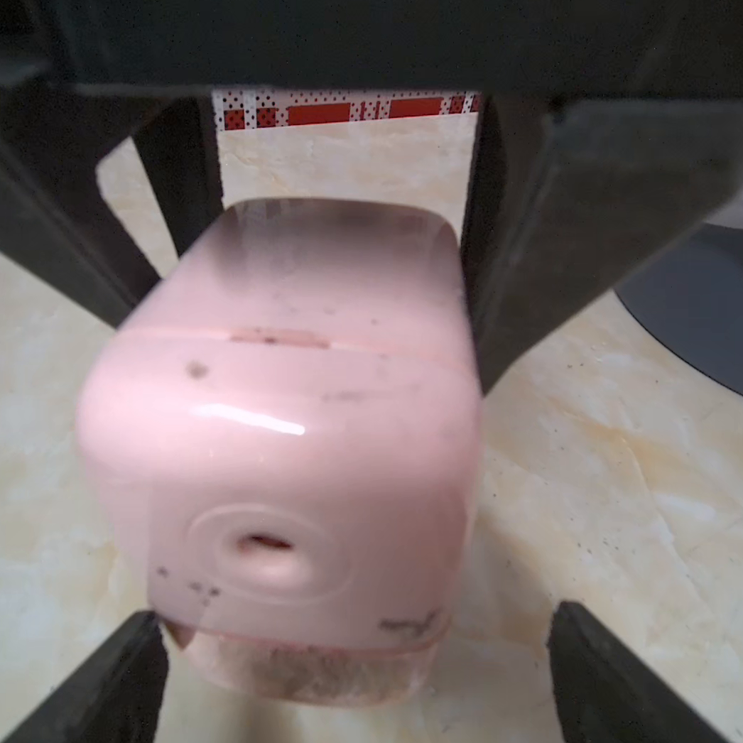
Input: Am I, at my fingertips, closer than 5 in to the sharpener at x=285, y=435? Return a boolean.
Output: True
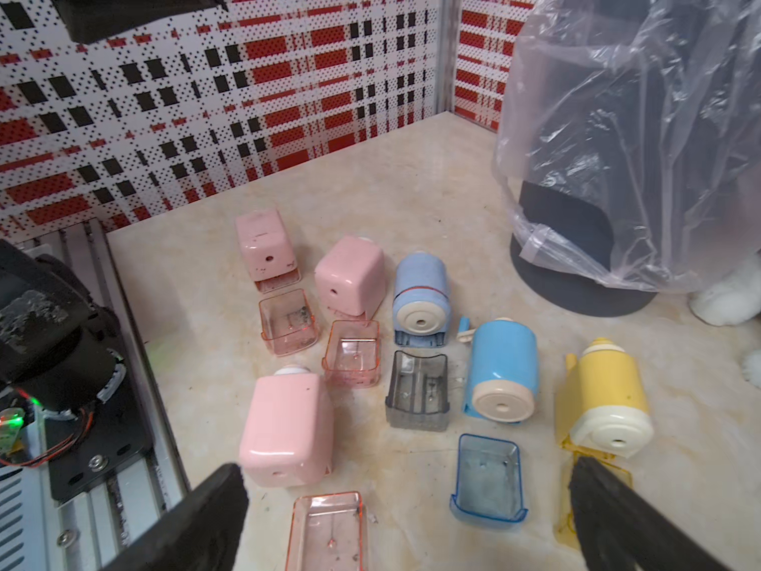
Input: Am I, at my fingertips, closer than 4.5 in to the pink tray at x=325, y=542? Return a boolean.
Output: False
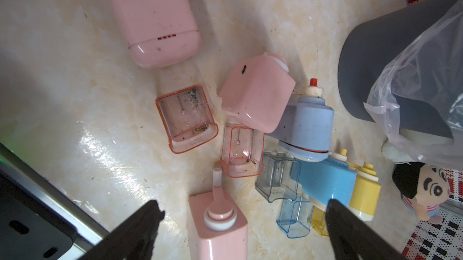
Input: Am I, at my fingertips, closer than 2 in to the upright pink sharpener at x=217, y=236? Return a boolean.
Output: False
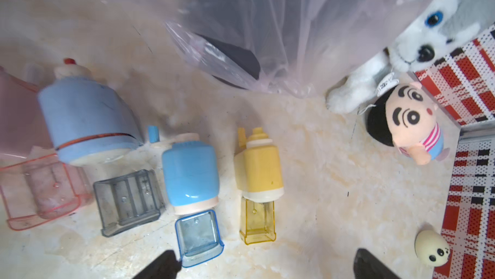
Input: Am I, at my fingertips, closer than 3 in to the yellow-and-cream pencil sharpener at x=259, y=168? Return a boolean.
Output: False
